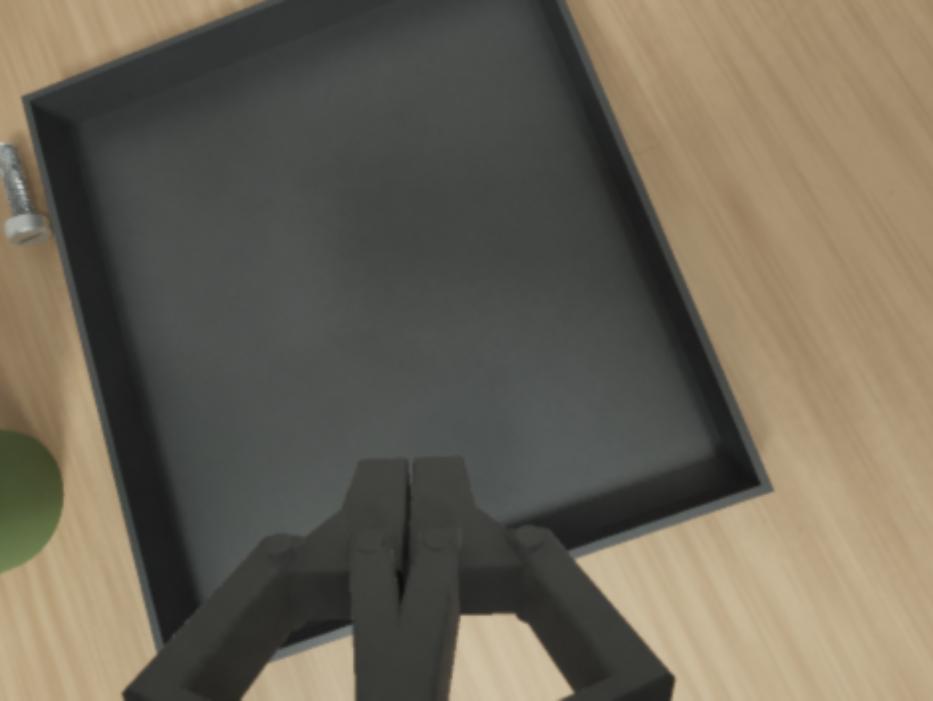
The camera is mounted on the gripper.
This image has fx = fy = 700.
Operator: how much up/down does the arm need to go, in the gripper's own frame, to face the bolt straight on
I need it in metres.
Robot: up 0.005 m
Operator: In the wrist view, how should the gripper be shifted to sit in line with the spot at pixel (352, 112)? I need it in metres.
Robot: left 0.028 m, up 0.035 m
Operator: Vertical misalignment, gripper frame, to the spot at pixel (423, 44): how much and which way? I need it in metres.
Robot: up 0.057 m
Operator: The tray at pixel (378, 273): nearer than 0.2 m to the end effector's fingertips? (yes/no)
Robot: yes
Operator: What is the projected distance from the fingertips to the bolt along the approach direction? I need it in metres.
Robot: approximately 0.150 m
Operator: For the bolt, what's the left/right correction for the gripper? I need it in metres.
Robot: left 0.155 m
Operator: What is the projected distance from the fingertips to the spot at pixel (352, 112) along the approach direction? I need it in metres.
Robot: approximately 0.164 m
